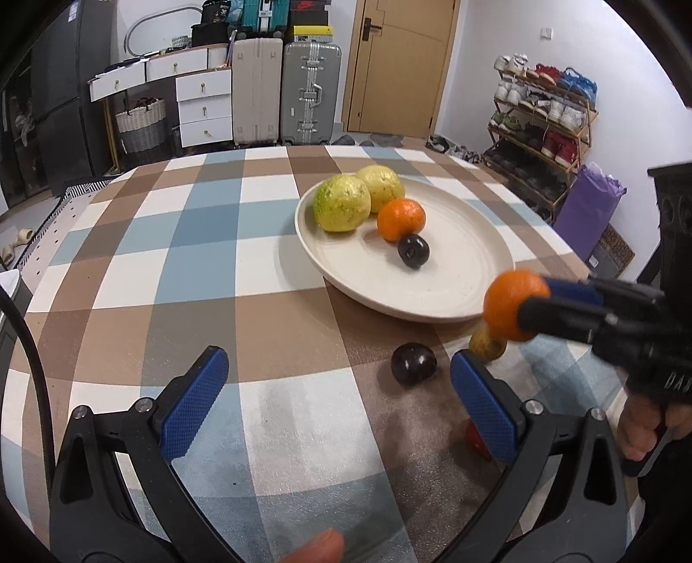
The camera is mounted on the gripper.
In this photo, of the point at (260,193) and the point at (411,142), the more distant one is the point at (411,142).
From the camera's viewpoint, the closer of the point at (493,354) and the point at (332,53) is the point at (493,354).
Going straight from the point at (260,193) to the point at (493,354) covers 27 centimetres.
Of the point at (484,142) and the point at (366,449), the one farther from the camera is the point at (484,142).
The range from the camera to the point at (190,197) is 26 centimetres.
